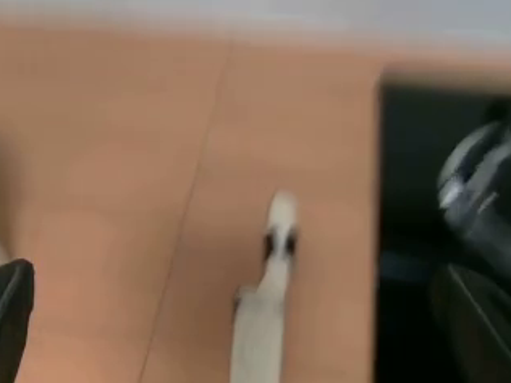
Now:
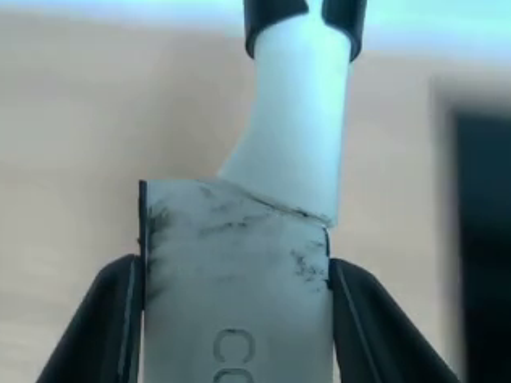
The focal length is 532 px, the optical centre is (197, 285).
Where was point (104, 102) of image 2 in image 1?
[113, 42]
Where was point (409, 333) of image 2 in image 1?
on the gripper
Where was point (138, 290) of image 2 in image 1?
on the gripper
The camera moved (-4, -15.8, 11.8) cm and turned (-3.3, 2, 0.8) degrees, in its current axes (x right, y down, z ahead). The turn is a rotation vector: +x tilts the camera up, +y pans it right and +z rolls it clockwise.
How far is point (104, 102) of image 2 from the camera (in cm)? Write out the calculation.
Match in image 1: (113, 42)
Lens distortion: small
With the camera's turn undone = (113, 42) rotated by (3.3, -2, -0.8) degrees = (87, 4)
Disparity in y = 4 - 102 = -98 px
Pixels from centre = 4 - 285 = -281 px
Depth = (focal length × move down - pixels from centre × move ahead) / disparity = (532 × (-15.8) - (-281) × 11.8) / (-98) = (-8405.6 - (-3315.8)) / (-98) = -5089.8 / (-98) = 51.9 cm
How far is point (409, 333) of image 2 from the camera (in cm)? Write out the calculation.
Match in image 1: it moves with the camera, so can't triangulate
Depth by eye ≈ 9.7 cm
